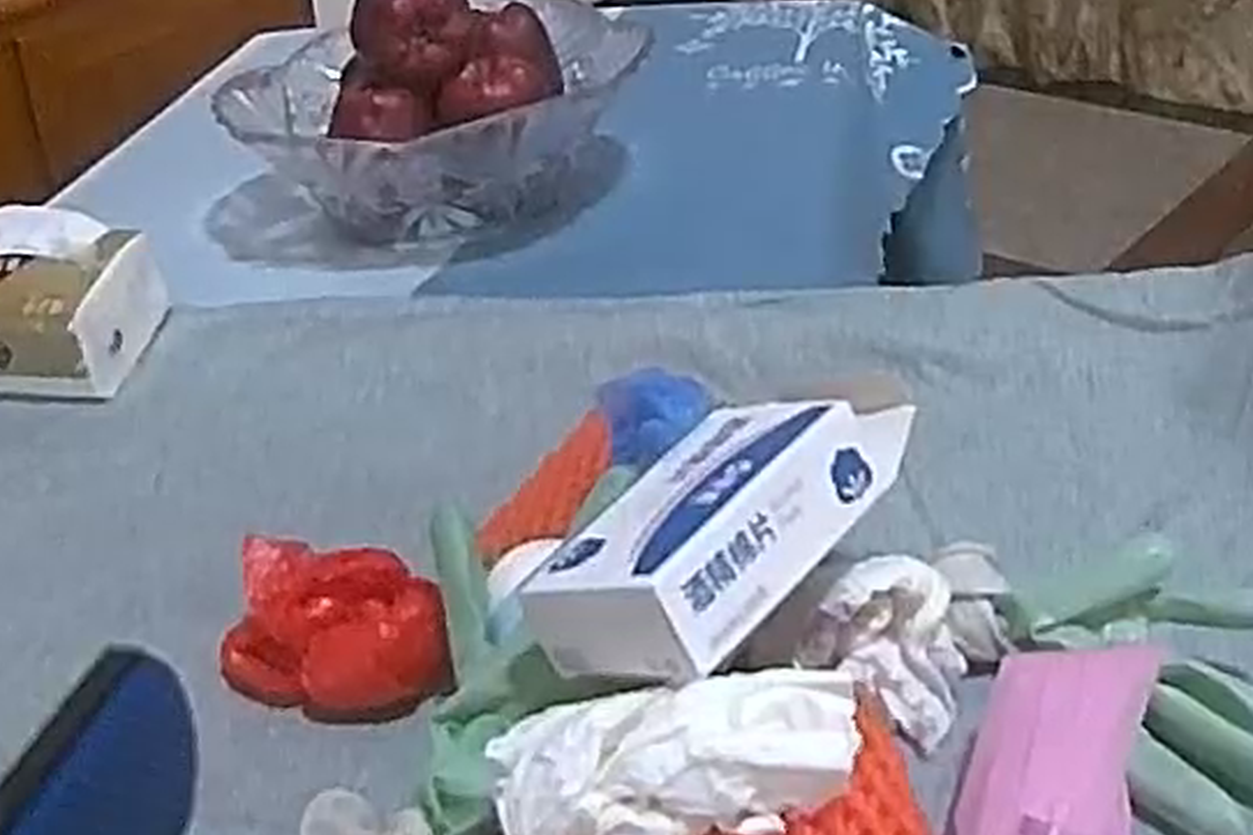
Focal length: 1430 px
The range from the camera to the tissue box at (733, 523) is 38.5 centimeters.
The range from the camera to the white tissue at (606, 782) is 34.5 centimeters.
The real-world length of the tissue box at (733, 523) comes to approximately 11.6 centimeters.
